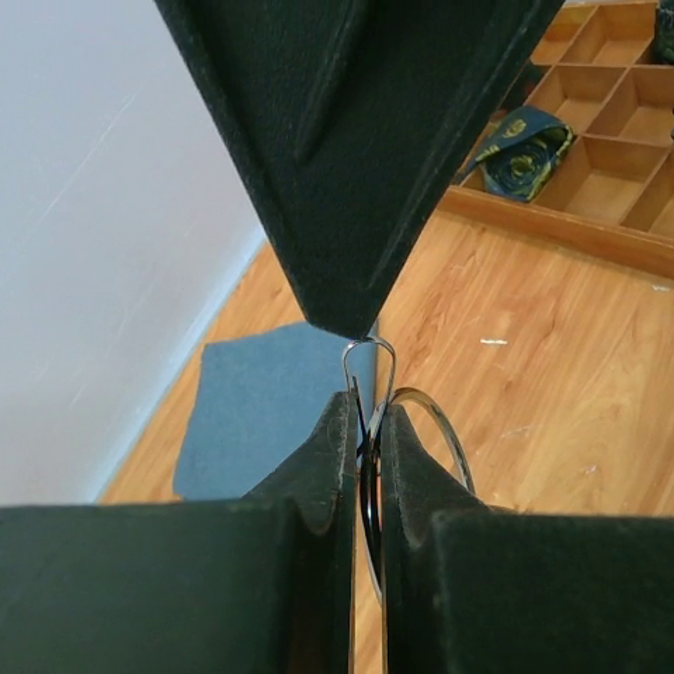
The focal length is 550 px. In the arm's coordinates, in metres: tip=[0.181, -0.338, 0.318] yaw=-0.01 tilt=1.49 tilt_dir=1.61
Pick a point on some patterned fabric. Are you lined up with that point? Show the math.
Patterned fabric: at (523, 153)
Spot straight below the gripper: (614, 598)
Offset right in the picture ≈ 0.012 m (measured parallel to the ground, though from here the point appears left of the landing spot)
Offset up in the picture ≈ 0.380 m
Picture right, in the arm's axes = (cos(yaw), sin(yaw)) = (cos(-0.01), sin(-0.01)) = (1.000, -0.010)
Picture up, in the arm's axes = (-sin(yaw), cos(yaw)) = (0.010, 1.000)
Move = offset right · picture right + offset up · picture up = 0.012 · (1.000, -0.010) + 0.380 · (0.010, 1.000) = (0.016, 0.380) m
Target = tip + move = (0.181, -0.338) + (0.016, 0.380) = (0.197, 0.042) m
Distance to move = √(0.016² + 0.380²) = 0.380 m
Lined up (within 0.02 m)? 0.380 ≥ 0.02, so no
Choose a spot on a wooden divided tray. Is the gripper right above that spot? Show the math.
Wooden divided tray: at (635, 200)
Spot straight below the gripper: (614, 598)
Offset right in the picture ≈ 0.088 m
Offset up in the picture ≈ 0.279 m
Picture right, in the arm's axes = (cos(yaw), sin(yaw)) = (cos(-0.01), sin(-0.01)) = (1.000, -0.010)
Picture up, in the arm's axes = (-sin(yaw), cos(yaw)) = (0.010, 1.000)
Move = offset right · picture right + offset up · picture up = 0.088 · (1.000, -0.010) + 0.279 · (0.010, 1.000) = (0.091, 0.278) m
Target = tip + move = (0.181, -0.338) + (0.091, 0.278) = (0.272, -0.060) m
Distance to move = √(0.091² + 0.278²) = 0.293 m
Lined up (within 0.02 m)? 0.293 ≥ 0.02, so no
